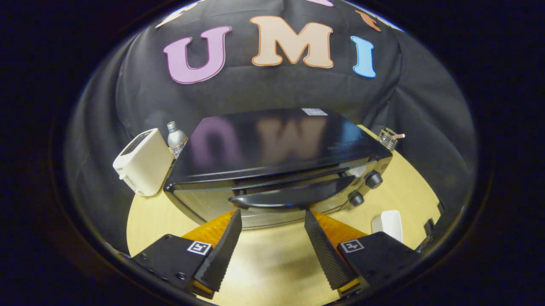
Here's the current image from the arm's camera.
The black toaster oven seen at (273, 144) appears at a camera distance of 18.0 cm.
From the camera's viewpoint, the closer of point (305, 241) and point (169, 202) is point (305, 241).
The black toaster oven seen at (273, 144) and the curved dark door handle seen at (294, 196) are 8.2 cm apart.
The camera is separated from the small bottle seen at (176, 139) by 30.8 cm.
